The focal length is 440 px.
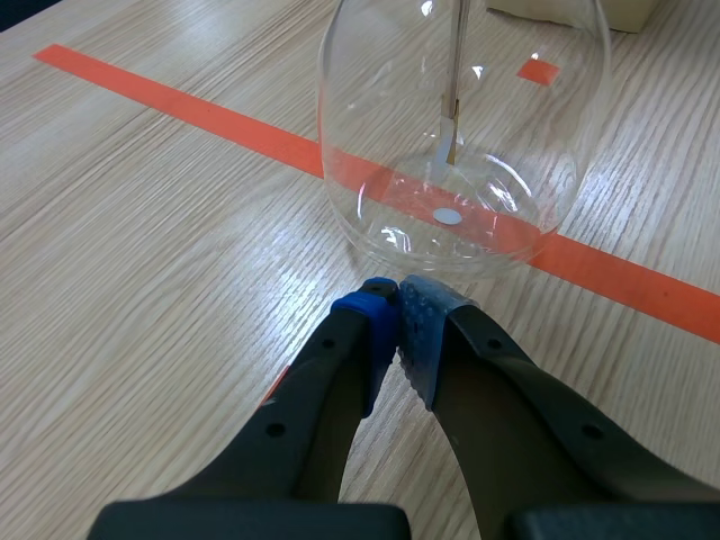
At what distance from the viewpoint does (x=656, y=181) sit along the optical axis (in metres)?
0.188

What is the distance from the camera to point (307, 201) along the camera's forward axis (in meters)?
0.204

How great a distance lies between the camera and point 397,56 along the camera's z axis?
0.863ft

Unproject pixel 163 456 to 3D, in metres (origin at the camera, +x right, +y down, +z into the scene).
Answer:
(-0.066, 0.059, 0.146)

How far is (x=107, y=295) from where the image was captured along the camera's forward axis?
186mm

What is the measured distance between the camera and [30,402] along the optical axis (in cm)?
16.2

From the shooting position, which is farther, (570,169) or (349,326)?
(570,169)

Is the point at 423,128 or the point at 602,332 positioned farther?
the point at 423,128

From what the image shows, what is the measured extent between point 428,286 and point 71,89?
11.18 inches

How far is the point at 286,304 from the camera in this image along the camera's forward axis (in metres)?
0.174

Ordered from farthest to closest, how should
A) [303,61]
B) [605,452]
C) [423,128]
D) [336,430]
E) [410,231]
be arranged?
[303,61], [423,128], [410,231], [336,430], [605,452]

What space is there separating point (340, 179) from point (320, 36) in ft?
0.452

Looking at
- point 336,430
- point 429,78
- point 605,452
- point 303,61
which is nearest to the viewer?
point 605,452

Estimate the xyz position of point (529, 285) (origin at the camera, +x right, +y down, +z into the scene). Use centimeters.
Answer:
(6.2, 0.2, 16.6)

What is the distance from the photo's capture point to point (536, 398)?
90mm

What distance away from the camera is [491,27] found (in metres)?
0.272

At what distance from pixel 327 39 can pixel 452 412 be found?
25.1 cm

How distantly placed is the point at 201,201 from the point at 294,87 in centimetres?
9.6

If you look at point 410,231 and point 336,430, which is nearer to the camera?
point 336,430

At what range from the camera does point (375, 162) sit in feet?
0.699

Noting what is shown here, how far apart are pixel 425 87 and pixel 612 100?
96mm

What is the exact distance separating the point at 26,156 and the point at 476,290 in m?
0.258

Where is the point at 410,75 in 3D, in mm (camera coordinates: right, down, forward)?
(26, -116, 251)
